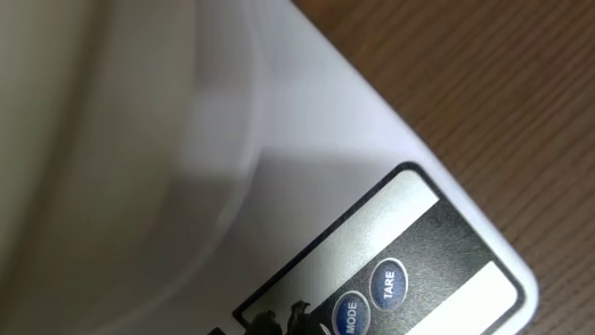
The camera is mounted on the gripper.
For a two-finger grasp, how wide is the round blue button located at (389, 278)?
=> 0.011 m
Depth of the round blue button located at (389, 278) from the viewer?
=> 0.107 m
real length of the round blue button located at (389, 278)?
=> 0.015 m
